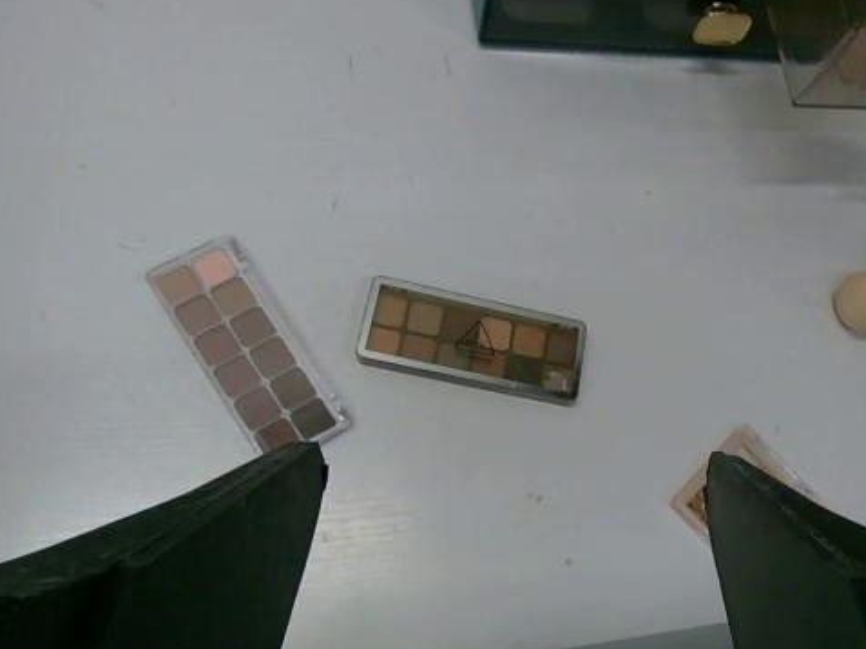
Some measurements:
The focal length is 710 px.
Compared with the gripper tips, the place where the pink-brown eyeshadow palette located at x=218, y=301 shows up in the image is higher.
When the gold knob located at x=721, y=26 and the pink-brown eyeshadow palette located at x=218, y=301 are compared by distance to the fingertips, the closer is the pink-brown eyeshadow palette.
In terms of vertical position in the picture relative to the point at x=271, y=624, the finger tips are further up.
